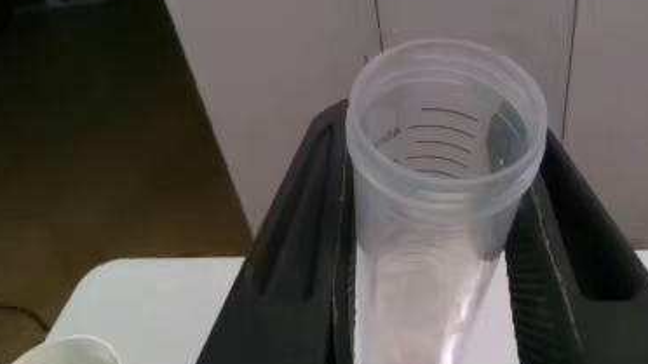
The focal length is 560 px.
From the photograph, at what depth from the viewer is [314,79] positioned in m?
1.174

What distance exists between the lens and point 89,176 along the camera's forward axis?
1.975m

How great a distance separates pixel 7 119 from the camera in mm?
2352

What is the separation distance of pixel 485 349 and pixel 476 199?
1.051 ft

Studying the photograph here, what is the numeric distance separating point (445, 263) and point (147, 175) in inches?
75.62

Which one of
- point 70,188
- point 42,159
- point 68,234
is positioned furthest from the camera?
point 42,159

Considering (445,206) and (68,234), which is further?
(68,234)

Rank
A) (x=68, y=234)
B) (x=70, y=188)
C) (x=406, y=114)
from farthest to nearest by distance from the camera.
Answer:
(x=70, y=188), (x=68, y=234), (x=406, y=114)

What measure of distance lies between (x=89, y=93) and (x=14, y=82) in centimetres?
44.0

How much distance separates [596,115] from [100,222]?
143.6 centimetres

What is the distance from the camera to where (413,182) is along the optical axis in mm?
87

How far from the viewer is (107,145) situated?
208.9 centimetres

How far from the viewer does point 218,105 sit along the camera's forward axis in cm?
109.3

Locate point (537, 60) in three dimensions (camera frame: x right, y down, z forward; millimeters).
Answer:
(445, -253, 1125)

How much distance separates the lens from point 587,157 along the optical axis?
48.01 inches

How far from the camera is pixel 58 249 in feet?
5.695

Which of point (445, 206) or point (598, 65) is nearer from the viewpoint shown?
point (445, 206)

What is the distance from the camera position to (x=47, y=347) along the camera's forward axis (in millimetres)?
333

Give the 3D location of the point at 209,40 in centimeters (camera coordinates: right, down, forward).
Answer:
(-20.2, -25.3, 101.2)

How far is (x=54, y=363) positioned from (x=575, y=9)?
1.017m

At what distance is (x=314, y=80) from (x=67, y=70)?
1.812 meters

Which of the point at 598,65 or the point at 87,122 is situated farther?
the point at 87,122

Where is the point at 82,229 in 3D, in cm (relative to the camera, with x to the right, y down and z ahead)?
(-72.6, 13.9, 178.1)
